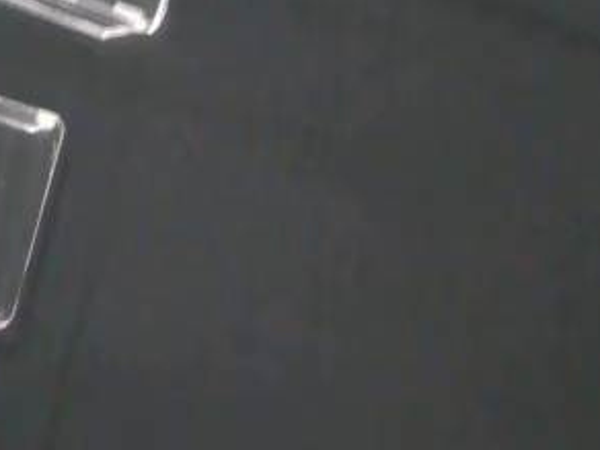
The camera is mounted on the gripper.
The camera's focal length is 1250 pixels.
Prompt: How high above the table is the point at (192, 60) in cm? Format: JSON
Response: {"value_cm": 0.0}

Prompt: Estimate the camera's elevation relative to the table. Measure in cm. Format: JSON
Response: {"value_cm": 43.4}

